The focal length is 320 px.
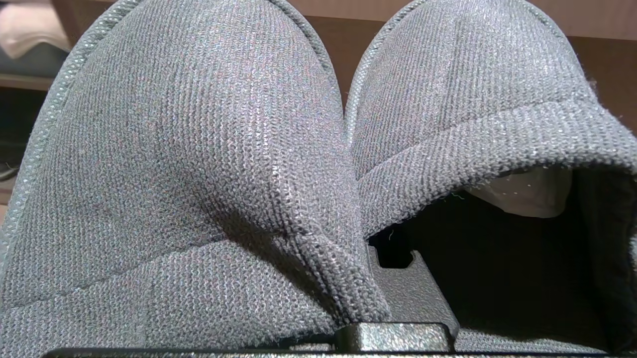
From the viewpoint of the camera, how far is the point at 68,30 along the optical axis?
23.66 inches

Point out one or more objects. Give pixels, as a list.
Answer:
- slippers [198, 164]

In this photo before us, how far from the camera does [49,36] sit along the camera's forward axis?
65.5cm

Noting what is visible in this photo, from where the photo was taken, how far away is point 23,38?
0.65 meters
